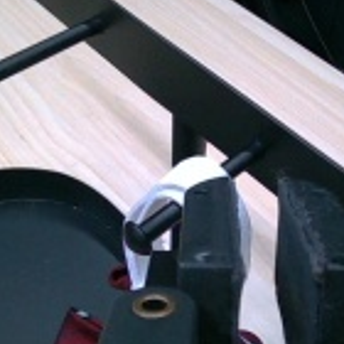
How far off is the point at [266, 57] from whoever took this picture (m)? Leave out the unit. 0.461
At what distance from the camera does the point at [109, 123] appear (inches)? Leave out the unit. 15.8
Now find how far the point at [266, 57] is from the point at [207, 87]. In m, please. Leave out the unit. 0.340
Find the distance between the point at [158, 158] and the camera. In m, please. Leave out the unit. 0.379
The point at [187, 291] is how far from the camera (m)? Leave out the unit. 0.073
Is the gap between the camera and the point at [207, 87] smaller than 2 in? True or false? False.
